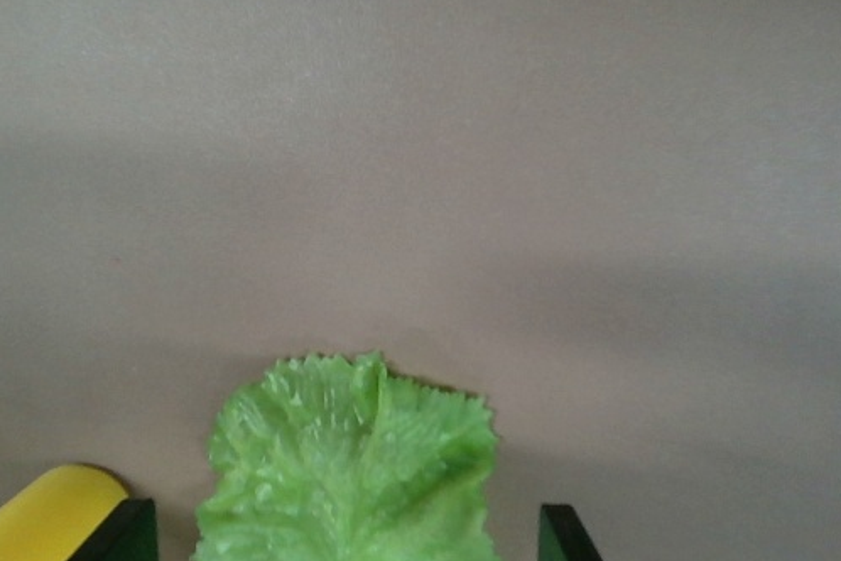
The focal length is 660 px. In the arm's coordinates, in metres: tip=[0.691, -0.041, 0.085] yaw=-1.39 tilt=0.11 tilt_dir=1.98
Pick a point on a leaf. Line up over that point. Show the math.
Leaf: pixel (345, 546)
Going straight down, the gripper lands at: (385, 417)
Gap right in the picture ≈ -0.016 m
Gap up in the picture ≈ -0.051 m
Picture right, in the arm's axes = (cos(yaw), sin(yaw)) = (cos(-1.39), sin(-1.39)) = (0.180, -0.984)
Picture up, in the arm's axes = (-sin(yaw), cos(yaw)) = (0.984, 0.180)
Move = gap right × picture right + gap up × picture up = -0.016 × (0.180, -0.984) + (-0.051) × (0.984, 0.180) = (-0.053, 0.007) m
Goal = tip + move = (0.691, -0.041) + (-0.053, 0.007) = (0.638, -0.034) m
Length of the move = √((-0.053)² + 0.007²) = 0.053 m
Lined up already (within 0.02 m)? 0.053 ≥ 0.02, so no
